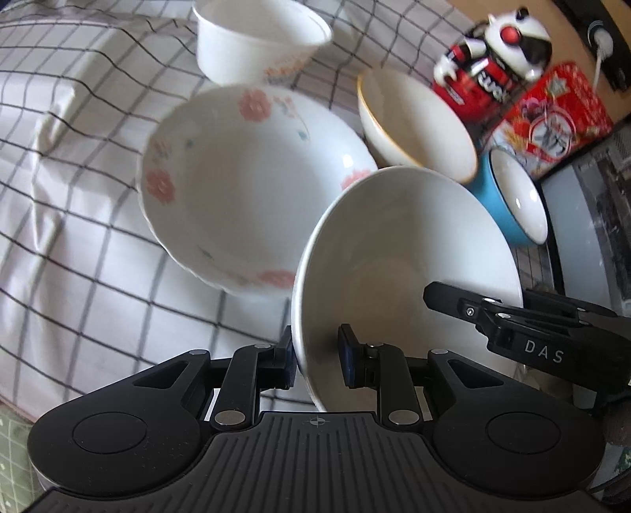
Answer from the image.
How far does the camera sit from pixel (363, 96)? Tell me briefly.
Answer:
From the lens, pixel (363, 96) is about 23.8 cm away.
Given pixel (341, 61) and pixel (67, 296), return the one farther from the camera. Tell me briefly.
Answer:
Comparing how far pixel (341, 61) and pixel (67, 296) are from the camera, the farther is pixel (341, 61).
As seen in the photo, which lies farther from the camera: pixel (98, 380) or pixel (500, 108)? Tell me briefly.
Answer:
Ranking pixel (98, 380) and pixel (500, 108) by depth, the farther comes out as pixel (500, 108).
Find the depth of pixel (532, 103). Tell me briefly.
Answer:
Pixel (532, 103) lies at roughly 27.6 cm from the camera.
